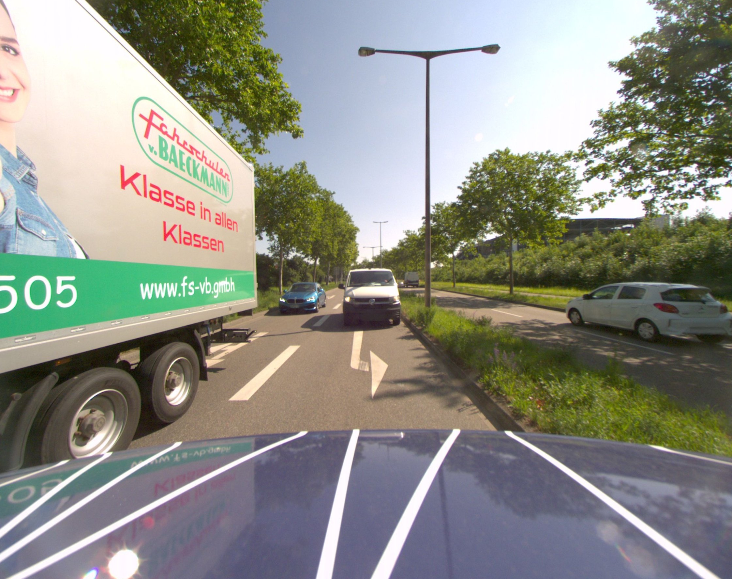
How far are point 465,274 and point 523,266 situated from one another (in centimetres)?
2225

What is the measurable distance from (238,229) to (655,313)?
951 cm

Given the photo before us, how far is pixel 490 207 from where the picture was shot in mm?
21188

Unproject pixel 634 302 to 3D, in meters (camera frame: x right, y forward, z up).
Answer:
(7.07, 8.14, -0.32)

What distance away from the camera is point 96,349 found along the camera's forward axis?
2.24 metres

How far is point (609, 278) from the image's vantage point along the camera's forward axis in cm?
2758

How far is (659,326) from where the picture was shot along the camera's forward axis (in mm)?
7248

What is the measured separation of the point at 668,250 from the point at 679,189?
1924 centimetres

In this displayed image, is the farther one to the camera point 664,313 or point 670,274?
point 670,274

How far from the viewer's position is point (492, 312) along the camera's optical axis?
14994 millimetres

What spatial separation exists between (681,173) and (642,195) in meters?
1.24

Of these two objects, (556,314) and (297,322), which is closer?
(297,322)

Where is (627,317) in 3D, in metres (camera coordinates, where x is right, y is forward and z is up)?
(6.90, 8.14, -0.72)

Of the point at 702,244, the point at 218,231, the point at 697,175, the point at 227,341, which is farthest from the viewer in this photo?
the point at 702,244

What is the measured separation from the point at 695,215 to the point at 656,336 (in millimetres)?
30548

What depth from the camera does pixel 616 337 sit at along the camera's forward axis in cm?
870

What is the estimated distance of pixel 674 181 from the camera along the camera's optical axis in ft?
37.1

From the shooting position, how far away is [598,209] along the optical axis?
44.2 ft

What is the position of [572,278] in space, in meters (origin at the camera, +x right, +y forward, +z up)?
(21.56, 32.04, 1.18)

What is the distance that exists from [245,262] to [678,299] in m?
9.74

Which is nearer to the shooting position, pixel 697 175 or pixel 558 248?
pixel 697 175

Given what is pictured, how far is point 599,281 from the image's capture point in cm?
2852

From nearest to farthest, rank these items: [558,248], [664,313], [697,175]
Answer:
[664,313] < [697,175] < [558,248]
